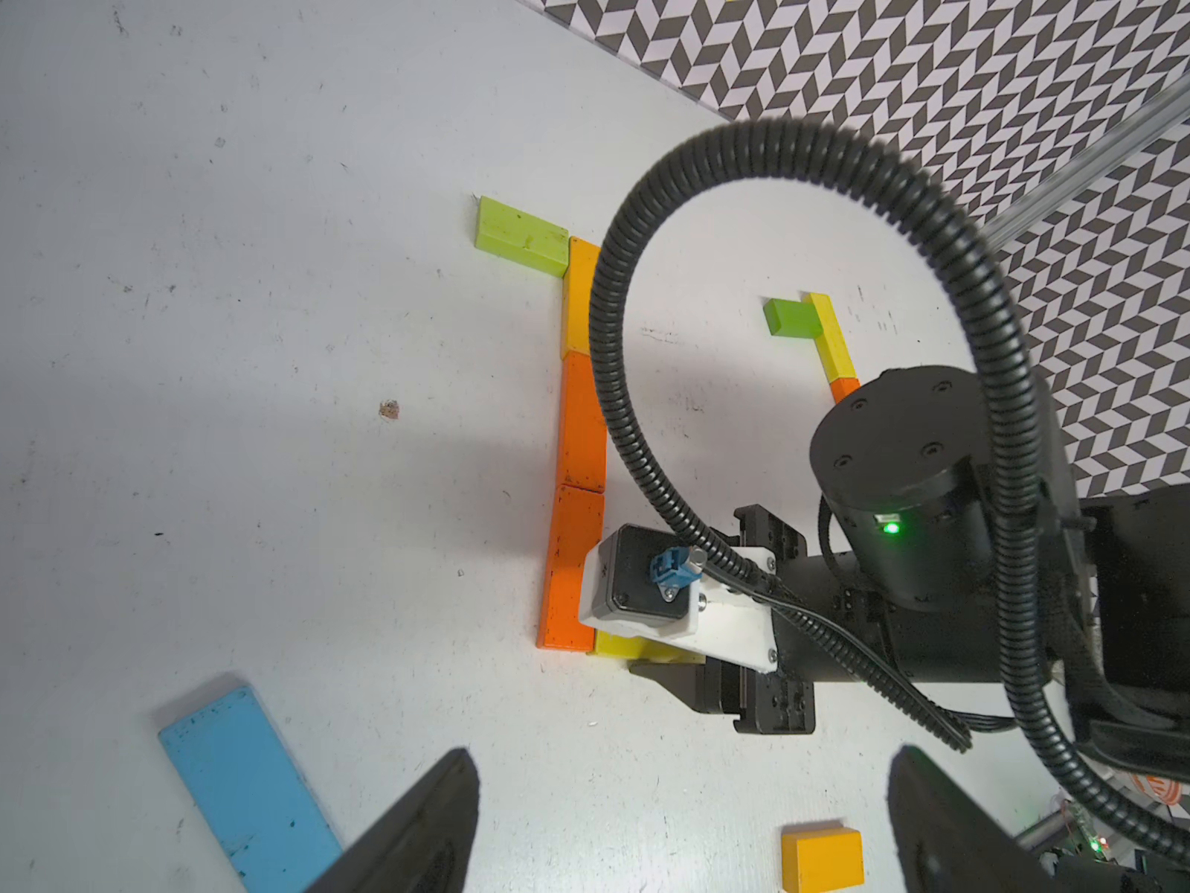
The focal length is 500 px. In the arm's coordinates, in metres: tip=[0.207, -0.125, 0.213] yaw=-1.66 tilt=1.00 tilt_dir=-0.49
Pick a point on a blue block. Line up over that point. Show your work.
Blue block: at (224, 749)
Spot straight below the gripper: (451, 727)
Offset right in the picture ≈ -0.088 m
Offset up in the picture ≈ -0.006 m
Picture right, in the arm's axes = (cos(yaw), sin(yaw)) = (cos(-1.66), sin(-1.66)) = (-0.089, -0.996)
Picture up, in the arm's axes = (-sin(yaw), cos(yaw)) = (0.996, -0.089)
Move = offset right × picture right + offset up × picture up = -0.088 × (-0.089, -0.996) + (-0.006) × (0.996, -0.089) = (0.002, 0.088) m
New position = tip + move = (0.207, -0.125) + (0.002, 0.088) = (0.209, -0.037) m
Length of the move = √(0.002² + 0.088²) = 0.088 m
Lined up before the move (within 0.02 m)? 0.088 ≥ 0.02, so no
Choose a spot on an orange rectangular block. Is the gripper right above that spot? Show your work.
Orange rectangular block: at (576, 525)
Spot straight below the gripper: (451, 727)
Offset right in the picture ≈ 0.053 m
Offset up in the picture ≈ 0.102 m
Picture right, in the arm's axes = (cos(yaw), sin(yaw)) = (cos(-1.66), sin(-1.66)) = (-0.089, -0.996)
Picture up, in the arm's axes = (-sin(yaw), cos(yaw)) = (0.996, -0.089)
Move = offset right × picture right + offset up × picture up = 0.053 × (-0.089, -0.996) + 0.102 × (0.996, -0.089) = (0.097, -0.062) m
New position = tip + move = (0.207, -0.125) + (0.097, -0.062) = (0.304, -0.187) m
Length of the move = √(0.097² + (-0.062)²) = 0.115 m
Lined up (within 0.02 m)? 0.115 ≥ 0.02, so no
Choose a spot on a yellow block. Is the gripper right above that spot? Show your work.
Yellow block: at (819, 853)
Spot straight below the gripper: (451, 727)
Offset right in the picture ≈ 0.233 m
Offset up in the picture ≈ -0.071 m
Picture right, in the arm's axes = (cos(yaw), sin(yaw)) = (cos(-1.66), sin(-1.66)) = (-0.089, -0.996)
Picture up, in the arm's axes = (-sin(yaw), cos(yaw)) = (0.996, -0.089)
Move = offset right × picture right + offset up × picture up = 0.233 × (-0.089, -0.996) + (-0.071) × (0.996, -0.089) = (-0.091, -0.226) m
New position = tip + move = (0.207, -0.125) + (-0.091, -0.226) = (0.116, -0.351) m
Length of the move = √((-0.091)² + (-0.226)²) = 0.244 m
Lined up (within 0.02 m)? 0.244 ≥ 0.02, so no
